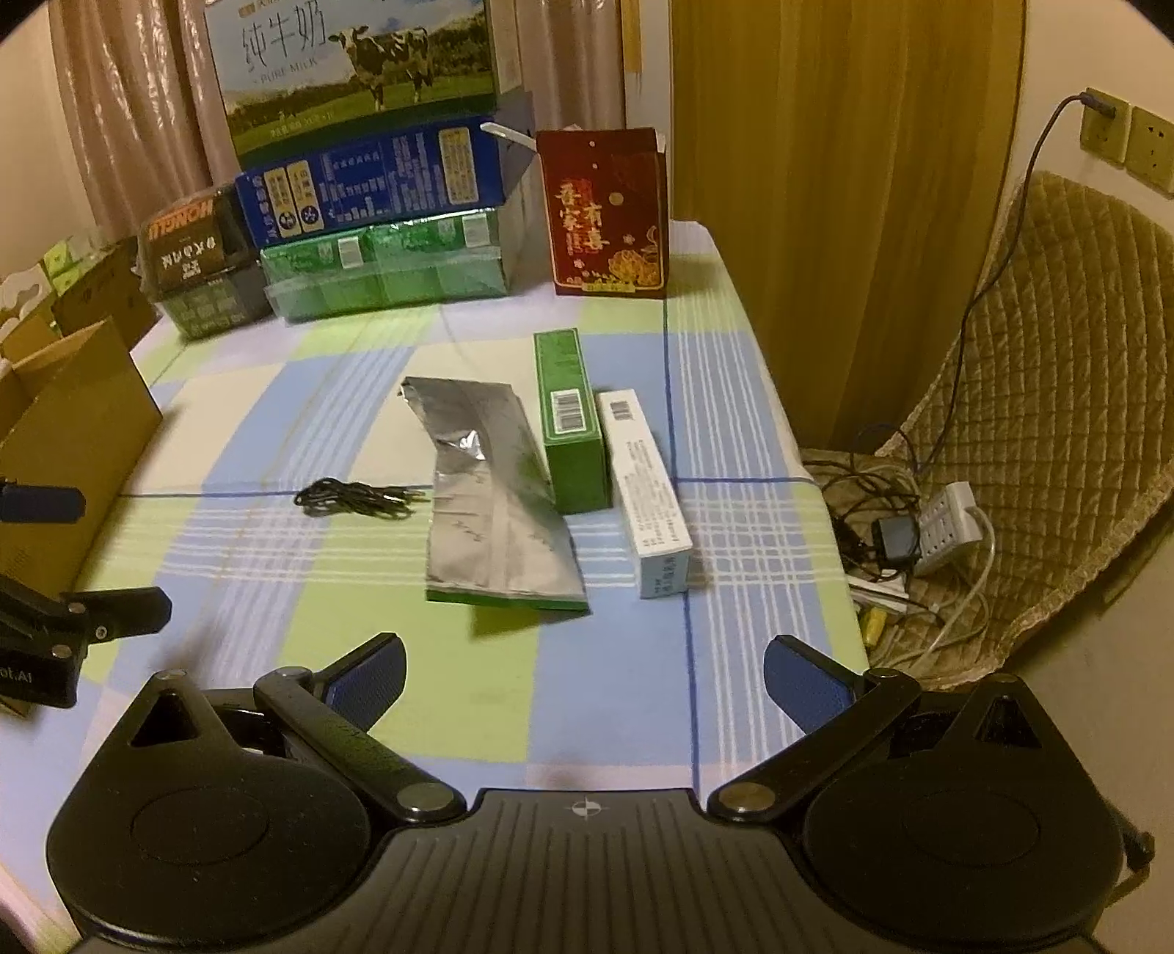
**For a two-finger grasp, how wide is the white box at (650, 492) in mm? Roughly is fine. Reply in plain English.**
Around 29 mm across.

**distance the red carton at (604, 213) and the dark package at (195, 257)
[mm] Roughly is fine. Reply in plain English.**
The distance is about 456 mm.

**camera to the red carton at (604, 213) distance pls
[mm] Roughly is fine. Reply in plain English.**
418 mm, roughly.

**Estimate depth: the green box at (569, 422). [mm] Roughly is fine. Reply in plain English.**
The depth is 293 mm.

**Judging from the image, how far is the milk carton at (360, 66) from the counter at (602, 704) in mm? Roughly is fine. Reply in plain English.**
roughly 513 mm

